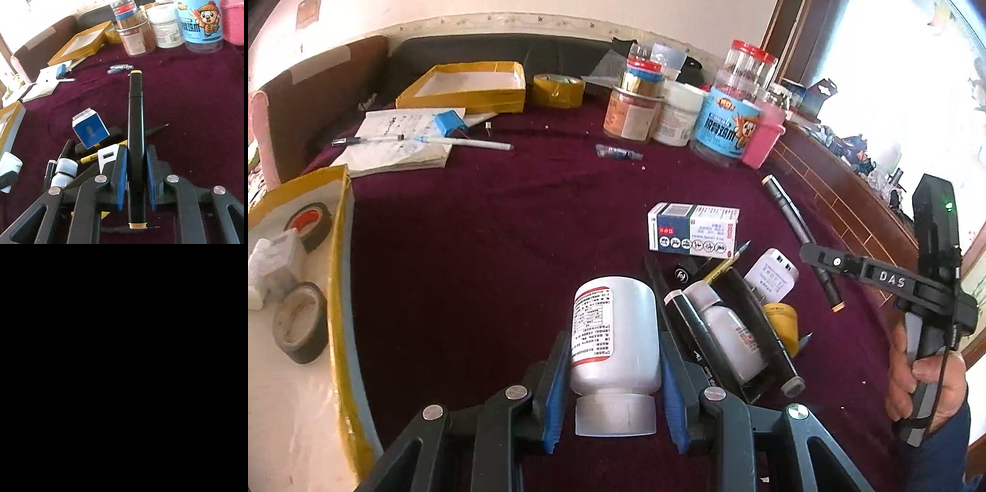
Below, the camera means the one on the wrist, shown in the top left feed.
Question: Not the pixel distance, the real one: how far is the long black marker located at column 135, row 131 from the pink-sleeved bottle located at column 235, row 17 in cm?
Answer: 32.9

Question: Is the long black marker located at column 135, row 131 small enough across to fit a 3 cm opening?
Answer: yep

Question: Which sits closer to the camera, the long black marker located at column 135, row 131 or the pink-sleeved bottle located at column 235, row 17, in this frame?
Answer: long black marker

